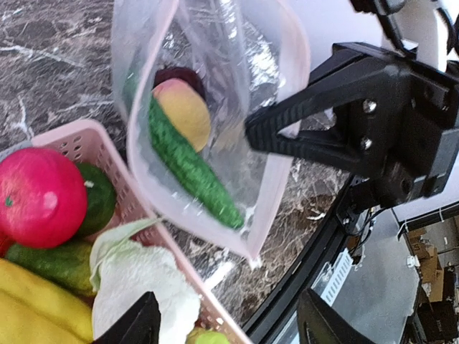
Does the end effector need a leftward or rightward shift to align with the yellow fruit near <183, 107>?
Should be left.
How do I get my jaws over to the red fruit near <44, 198>? Need all three directions. Use metres.
0.114 m left, 0.022 m up and 0.044 m forward to get there.
To aim at the yellow fruit near <183, 107>, must I shift up or down in what my camera sees?
Shift up, then it points at the yellow fruit near <183, 107>.
